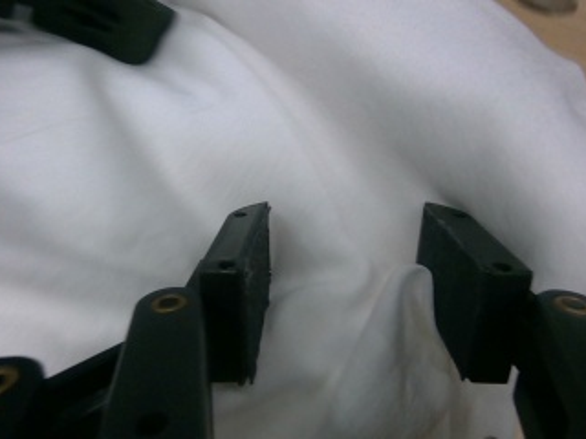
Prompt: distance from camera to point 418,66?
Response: Around 11.7 centimeters.

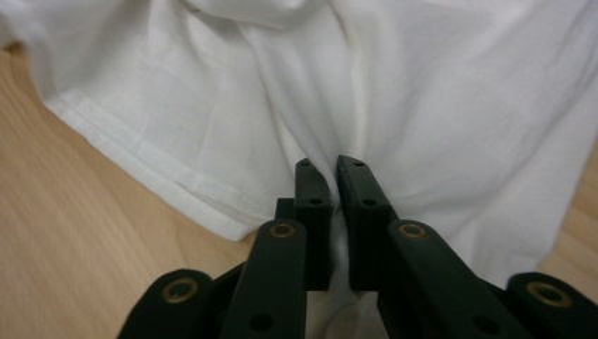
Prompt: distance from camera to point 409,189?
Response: Around 11.8 centimeters.

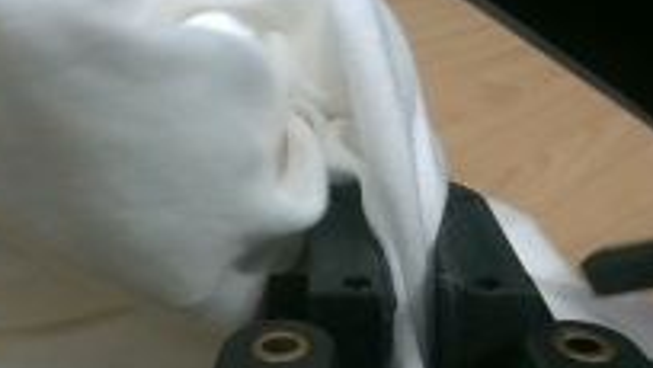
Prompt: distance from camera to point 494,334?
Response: Around 7.8 centimeters.

